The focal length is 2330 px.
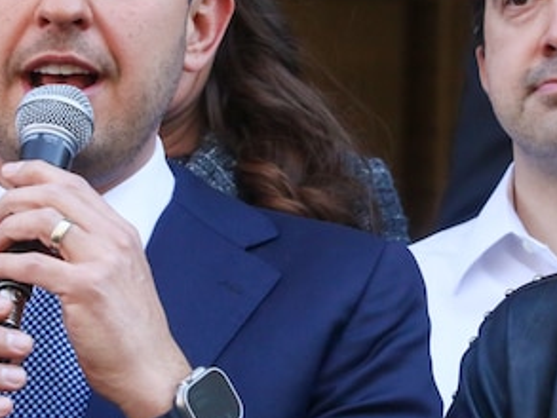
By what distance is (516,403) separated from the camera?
9.84ft

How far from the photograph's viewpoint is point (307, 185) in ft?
11.9

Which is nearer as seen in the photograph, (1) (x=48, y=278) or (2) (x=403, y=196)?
(1) (x=48, y=278)

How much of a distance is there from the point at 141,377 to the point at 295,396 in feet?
1.00

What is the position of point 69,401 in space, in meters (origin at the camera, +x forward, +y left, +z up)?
(2.64, 0.24, -0.22)

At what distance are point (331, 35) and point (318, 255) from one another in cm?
848

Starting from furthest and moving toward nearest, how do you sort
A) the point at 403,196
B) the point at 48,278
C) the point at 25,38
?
the point at 403,196 > the point at 25,38 > the point at 48,278

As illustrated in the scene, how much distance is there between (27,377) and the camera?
8.50 feet

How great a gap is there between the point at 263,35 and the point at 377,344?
1.16 m

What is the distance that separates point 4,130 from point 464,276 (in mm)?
1237

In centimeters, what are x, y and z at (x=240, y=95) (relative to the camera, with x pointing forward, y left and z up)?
(371, 6, 18)

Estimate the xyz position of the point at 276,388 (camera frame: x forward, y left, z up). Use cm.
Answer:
(263, 0, -20)

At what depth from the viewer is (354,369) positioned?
2.66 meters

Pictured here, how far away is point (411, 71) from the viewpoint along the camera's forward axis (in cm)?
1075

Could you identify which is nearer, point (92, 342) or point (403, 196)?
point (92, 342)

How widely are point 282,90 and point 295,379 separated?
114 cm

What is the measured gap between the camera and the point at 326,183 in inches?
143

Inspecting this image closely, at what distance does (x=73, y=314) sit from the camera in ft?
7.70

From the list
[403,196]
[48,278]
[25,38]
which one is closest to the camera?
[48,278]

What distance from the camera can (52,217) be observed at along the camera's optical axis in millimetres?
2285

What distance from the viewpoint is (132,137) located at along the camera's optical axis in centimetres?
275

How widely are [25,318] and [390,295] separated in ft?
1.40
